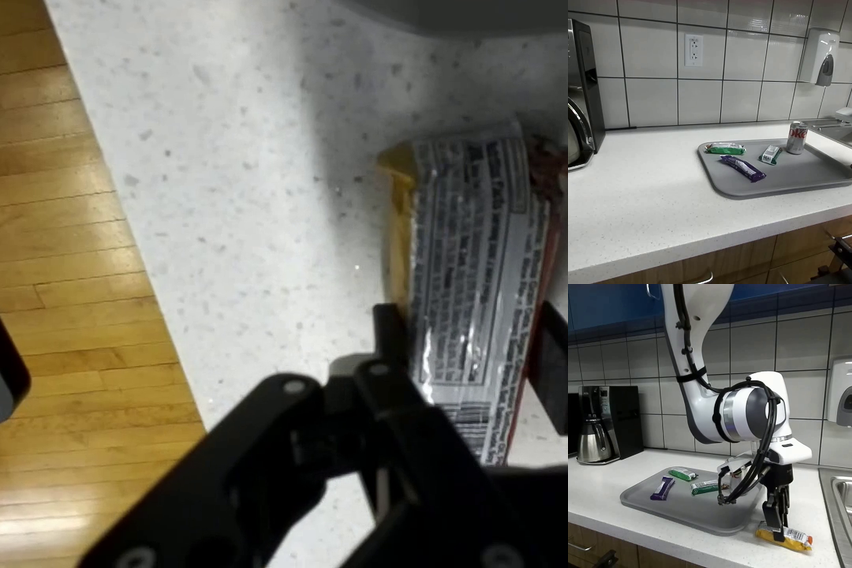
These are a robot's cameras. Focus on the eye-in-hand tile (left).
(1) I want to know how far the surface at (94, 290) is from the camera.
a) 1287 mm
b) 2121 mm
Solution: a
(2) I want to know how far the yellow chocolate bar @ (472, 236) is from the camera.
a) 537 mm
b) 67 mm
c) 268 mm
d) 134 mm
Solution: d
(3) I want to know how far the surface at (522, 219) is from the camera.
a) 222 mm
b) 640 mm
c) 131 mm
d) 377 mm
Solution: c
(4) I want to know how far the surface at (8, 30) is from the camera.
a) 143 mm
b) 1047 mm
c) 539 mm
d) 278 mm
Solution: b
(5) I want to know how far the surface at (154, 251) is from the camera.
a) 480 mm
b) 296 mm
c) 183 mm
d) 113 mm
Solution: c
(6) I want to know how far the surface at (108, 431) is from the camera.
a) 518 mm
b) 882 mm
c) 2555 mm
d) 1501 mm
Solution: d
